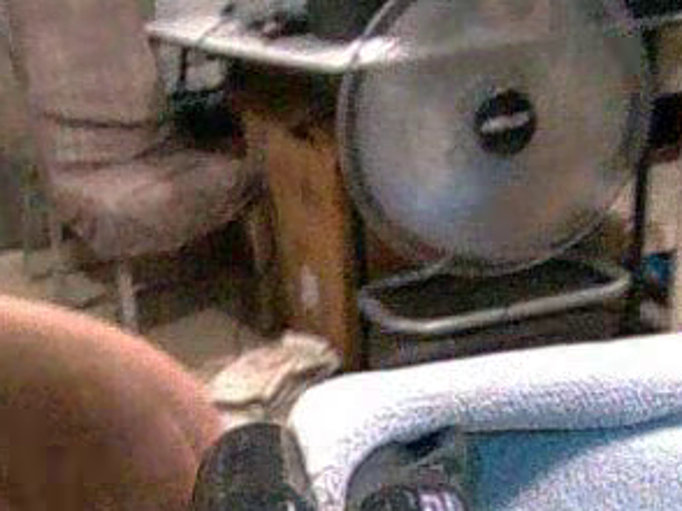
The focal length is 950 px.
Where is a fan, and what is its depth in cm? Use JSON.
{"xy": [497, 82], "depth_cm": 129.7}
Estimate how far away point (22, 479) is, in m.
0.785
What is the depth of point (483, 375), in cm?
9.8
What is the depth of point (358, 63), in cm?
131.1
